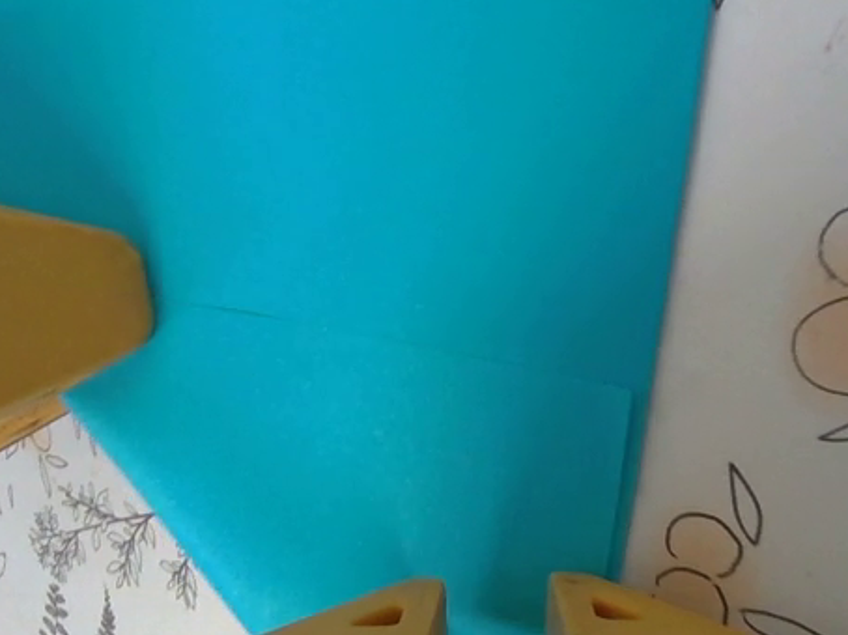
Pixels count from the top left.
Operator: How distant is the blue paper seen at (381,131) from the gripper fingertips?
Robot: Roughly 65 mm.
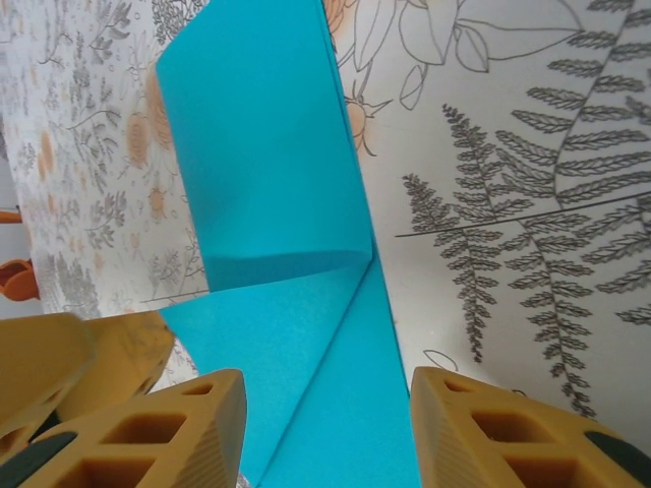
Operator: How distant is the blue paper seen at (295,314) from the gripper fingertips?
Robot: Roughly 52 mm.
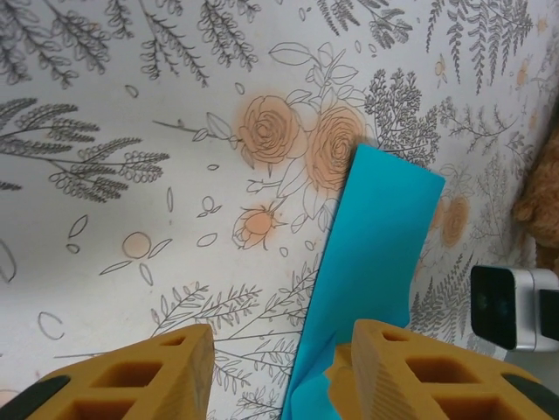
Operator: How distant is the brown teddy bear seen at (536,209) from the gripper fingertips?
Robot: Roughly 322 mm.
